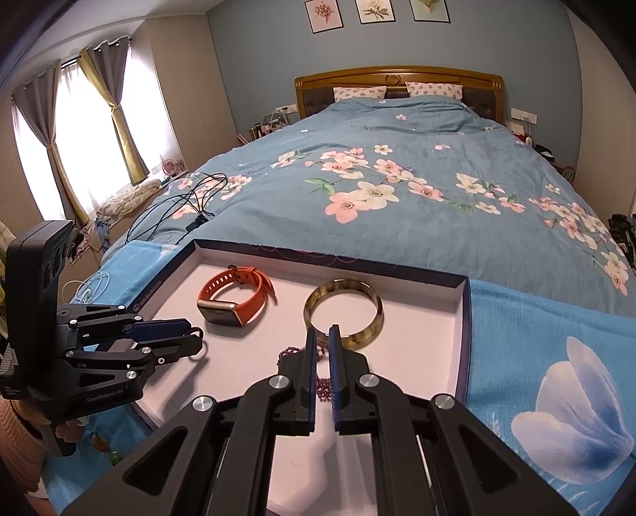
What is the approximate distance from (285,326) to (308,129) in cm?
137.7

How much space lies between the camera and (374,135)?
0.797 m

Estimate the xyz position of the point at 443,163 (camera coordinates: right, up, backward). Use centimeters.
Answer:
(39.6, 35.5, -64.8)

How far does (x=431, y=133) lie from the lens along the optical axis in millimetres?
973

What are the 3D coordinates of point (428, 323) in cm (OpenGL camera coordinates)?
(8.3, -3.7, -17.2)

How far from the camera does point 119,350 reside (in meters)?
0.188

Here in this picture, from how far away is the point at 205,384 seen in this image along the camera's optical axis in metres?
0.164

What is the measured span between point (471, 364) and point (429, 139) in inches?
40.94

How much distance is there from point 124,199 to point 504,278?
2427 mm

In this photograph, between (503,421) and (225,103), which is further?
(225,103)

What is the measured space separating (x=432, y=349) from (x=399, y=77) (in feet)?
6.901

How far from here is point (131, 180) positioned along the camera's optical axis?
1792 millimetres

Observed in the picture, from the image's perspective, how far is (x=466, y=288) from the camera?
0.517 ft

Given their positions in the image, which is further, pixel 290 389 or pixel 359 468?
pixel 359 468

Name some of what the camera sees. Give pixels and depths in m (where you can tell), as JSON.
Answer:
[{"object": "orange-strapped smartwatch", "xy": [235, 298]}, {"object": "mottled bangle", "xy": [378, 314]}, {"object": "purple beaded bracelet", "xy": [324, 387]}, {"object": "shallow white-lined tray", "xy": [358, 266], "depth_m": 0.198}, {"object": "black ring", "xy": [200, 332]}]

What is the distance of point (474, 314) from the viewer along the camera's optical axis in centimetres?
16.3

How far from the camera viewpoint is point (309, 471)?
0.362ft

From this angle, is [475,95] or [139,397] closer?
[139,397]
